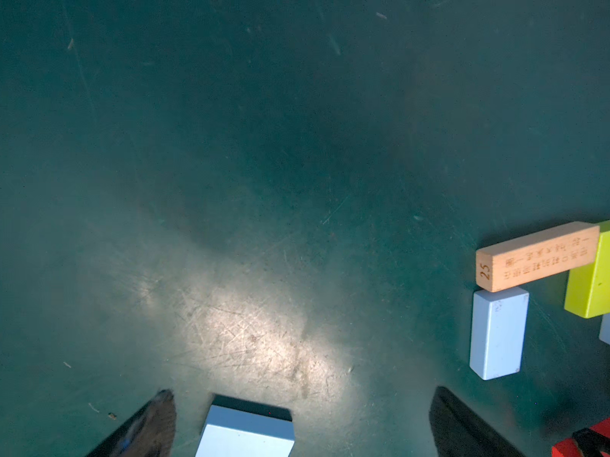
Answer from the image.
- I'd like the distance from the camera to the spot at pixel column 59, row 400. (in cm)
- 15.4 centimetres
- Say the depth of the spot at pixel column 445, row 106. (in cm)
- 14.4 centimetres
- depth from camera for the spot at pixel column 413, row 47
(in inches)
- 5.3 inches
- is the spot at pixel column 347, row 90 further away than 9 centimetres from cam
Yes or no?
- yes
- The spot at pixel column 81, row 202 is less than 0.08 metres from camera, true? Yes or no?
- no
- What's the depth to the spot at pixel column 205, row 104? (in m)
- 0.129 metres
